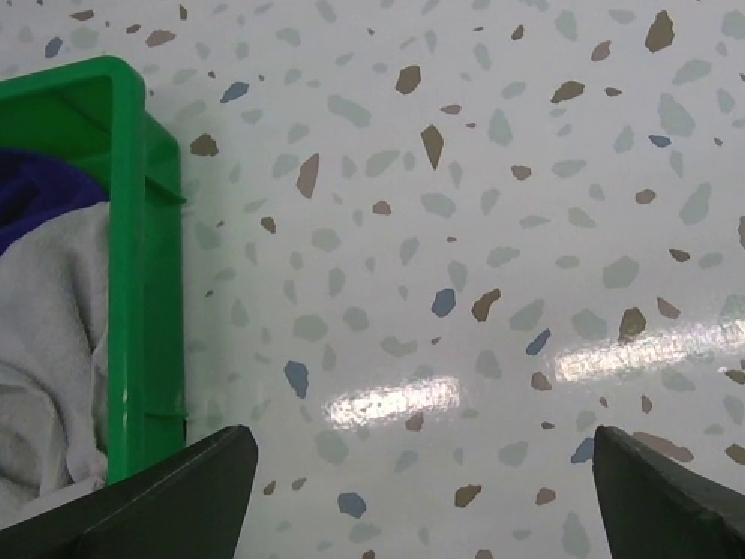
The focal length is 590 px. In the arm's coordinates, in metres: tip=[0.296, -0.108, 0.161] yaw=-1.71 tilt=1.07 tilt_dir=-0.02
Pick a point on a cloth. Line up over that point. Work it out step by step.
Cloth: pixel (35, 367)
Going straight down, the gripper lands at: (494, 455)
Gap right in the image ≈ -0.225 m
Gap up in the image ≈ 0.043 m
Image right, in the arm's axes = (cos(yaw), sin(yaw)) = (cos(-1.71), sin(-1.71)) = (-0.139, -0.990)
Image up, in the arm's axes = (-sin(yaw), cos(yaw)) = (0.990, -0.139)
Move = gap right × image right + gap up × image up = -0.225 × (-0.139, -0.990) + 0.043 × (0.990, -0.139) = (0.074, 0.217) m
New position = tip + move = (0.296, -0.108) + (0.074, 0.217) = (0.370, 0.109) m
Distance to move = √(0.074² + 0.217²) = 0.229 m
Lined up before the move (within 0.02 m)? 0.229 ≥ 0.02, so no
